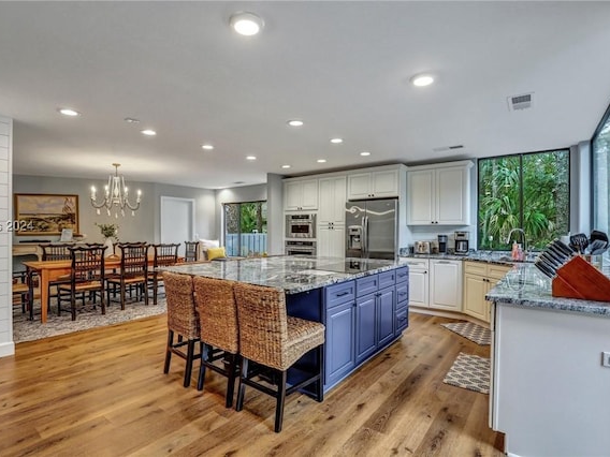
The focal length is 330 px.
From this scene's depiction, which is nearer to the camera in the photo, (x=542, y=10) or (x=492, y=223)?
(x=542, y=10)

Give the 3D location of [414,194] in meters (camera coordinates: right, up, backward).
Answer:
(1.73, 0.54, -5.40)

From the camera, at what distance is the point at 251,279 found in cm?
250

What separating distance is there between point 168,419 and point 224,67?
7.86ft

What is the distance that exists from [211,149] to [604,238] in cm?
433

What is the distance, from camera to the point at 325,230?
6071 mm

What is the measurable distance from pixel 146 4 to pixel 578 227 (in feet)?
16.9

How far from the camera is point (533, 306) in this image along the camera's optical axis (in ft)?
6.17

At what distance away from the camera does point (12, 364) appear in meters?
3.04

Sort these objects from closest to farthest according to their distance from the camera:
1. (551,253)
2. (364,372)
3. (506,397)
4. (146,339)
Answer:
(506,397) < (551,253) < (364,372) < (146,339)

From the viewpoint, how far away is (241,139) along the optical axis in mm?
4096

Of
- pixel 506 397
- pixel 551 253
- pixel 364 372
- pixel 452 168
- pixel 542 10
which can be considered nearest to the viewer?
pixel 542 10

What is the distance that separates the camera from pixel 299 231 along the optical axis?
6394 mm

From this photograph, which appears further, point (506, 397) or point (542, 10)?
point (506, 397)

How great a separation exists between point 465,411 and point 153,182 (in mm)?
8047

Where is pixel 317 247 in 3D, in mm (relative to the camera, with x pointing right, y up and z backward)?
(219, -347, -6202)

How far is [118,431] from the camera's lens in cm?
208

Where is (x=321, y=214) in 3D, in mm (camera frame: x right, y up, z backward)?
(294, 266, -6107)

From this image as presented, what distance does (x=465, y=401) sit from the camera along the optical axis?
2.55 metres

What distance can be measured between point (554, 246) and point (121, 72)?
3.38 m

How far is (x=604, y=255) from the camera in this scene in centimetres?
345

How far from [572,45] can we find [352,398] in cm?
269

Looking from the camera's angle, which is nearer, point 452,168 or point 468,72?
point 468,72
